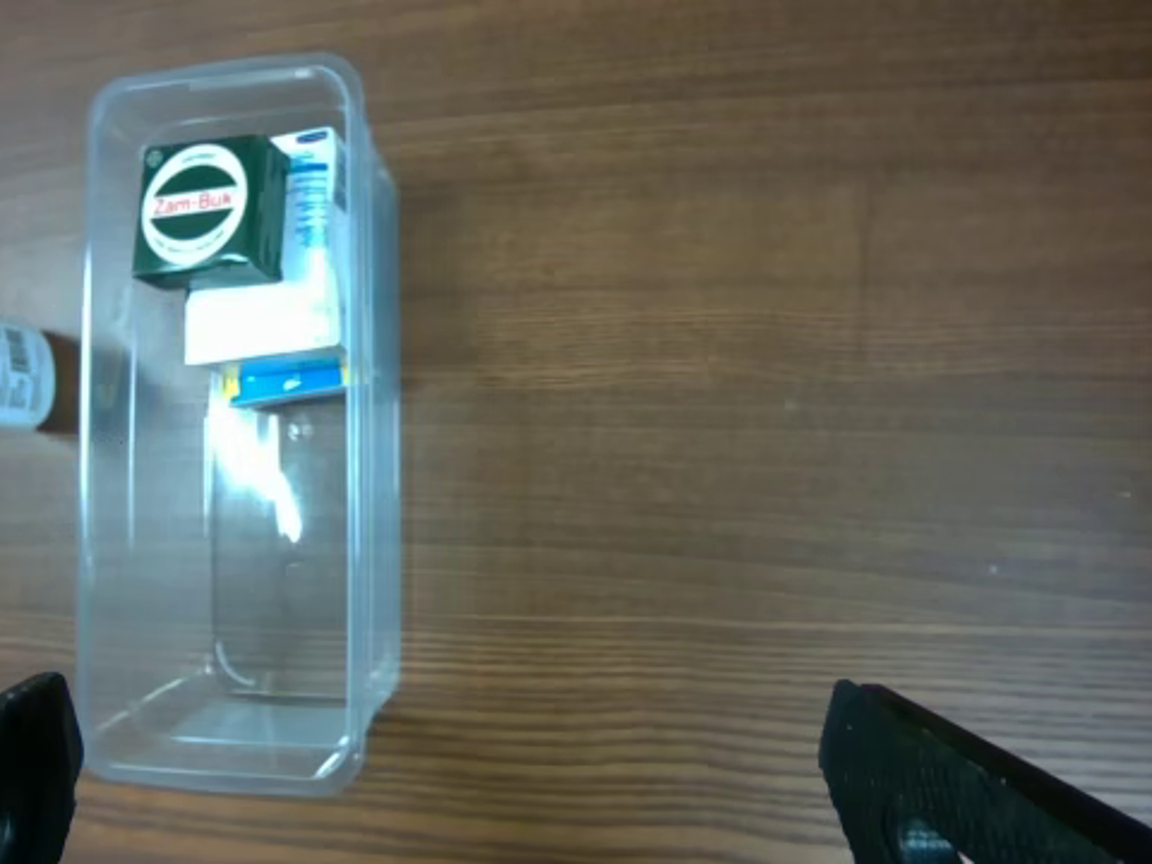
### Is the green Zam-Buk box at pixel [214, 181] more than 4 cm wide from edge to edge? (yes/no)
Yes.

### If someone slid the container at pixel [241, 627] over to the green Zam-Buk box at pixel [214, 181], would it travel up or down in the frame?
Up.

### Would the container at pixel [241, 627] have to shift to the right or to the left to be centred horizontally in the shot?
Right.

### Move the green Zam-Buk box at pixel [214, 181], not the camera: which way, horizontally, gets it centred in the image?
Right.

